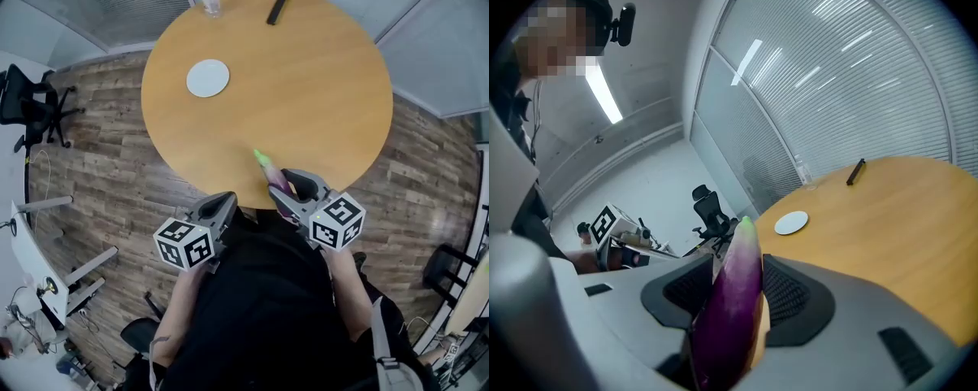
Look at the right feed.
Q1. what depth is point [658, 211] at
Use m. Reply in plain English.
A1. From the lens, point [658, 211] is about 2.70 m away.

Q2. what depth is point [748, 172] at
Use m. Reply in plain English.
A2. From the lens, point [748, 172] is about 1.65 m away.

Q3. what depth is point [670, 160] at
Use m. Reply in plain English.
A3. From the lens, point [670, 160] is about 2.84 m away.

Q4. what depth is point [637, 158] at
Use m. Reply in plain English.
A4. From the lens, point [637, 158] is about 2.61 m away.

